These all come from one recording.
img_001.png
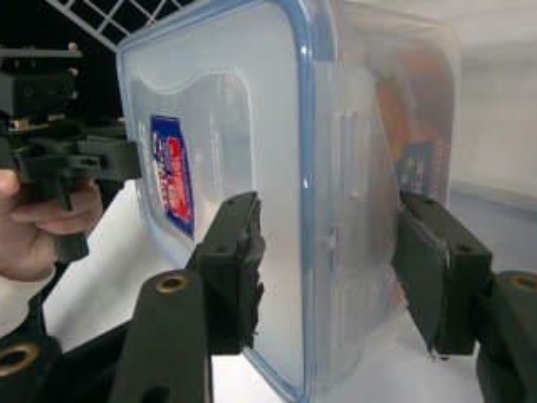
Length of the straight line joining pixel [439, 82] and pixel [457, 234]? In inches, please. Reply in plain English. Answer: Measured point to point, pixel [439, 82] and pixel [457, 234] are 1.9 inches apart.
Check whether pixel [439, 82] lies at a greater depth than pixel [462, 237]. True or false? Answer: true
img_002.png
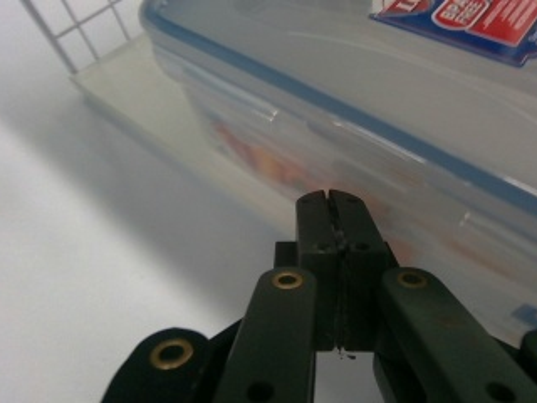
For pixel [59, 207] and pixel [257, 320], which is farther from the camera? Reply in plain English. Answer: As for pixel [59, 207] and pixel [257, 320], the farther away is pixel [59, 207].
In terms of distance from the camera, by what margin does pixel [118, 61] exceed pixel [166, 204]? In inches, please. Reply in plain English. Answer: The range offset of pixel [118, 61] beyond pixel [166, 204] is 2.6 inches.
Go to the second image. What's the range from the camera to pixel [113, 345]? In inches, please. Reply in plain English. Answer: The camera is separated from pixel [113, 345] by 5.9 inches.
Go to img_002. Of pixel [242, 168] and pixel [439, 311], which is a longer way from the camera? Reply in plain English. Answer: Out of pixel [242, 168] and pixel [439, 311], the one further from the camera is pixel [242, 168].
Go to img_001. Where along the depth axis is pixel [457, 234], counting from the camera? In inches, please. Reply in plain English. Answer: The z-distance from the camera to pixel [457, 234] is 2.9 inches.
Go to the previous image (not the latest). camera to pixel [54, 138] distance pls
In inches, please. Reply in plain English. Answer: Pixel [54, 138] lies at roughly 10.8 inches from the camera.
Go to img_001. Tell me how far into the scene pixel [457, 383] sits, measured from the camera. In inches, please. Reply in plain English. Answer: Pixel [457, 383] is at a depth of 5.4 inches.
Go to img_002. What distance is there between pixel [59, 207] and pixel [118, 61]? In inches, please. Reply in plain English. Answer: The estimated distance from pixel [118, 61] to pixel [59, 207] is 4.4 inches.
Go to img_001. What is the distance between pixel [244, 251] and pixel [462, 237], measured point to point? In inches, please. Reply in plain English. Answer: The 3D distance between pixel [244, 251] and pixel [462, 237] comes to 1.8 inches.
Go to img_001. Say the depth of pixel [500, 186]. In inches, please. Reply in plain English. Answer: From where the picture was taken, pixel [500, 186] is about 5.8 inches away.
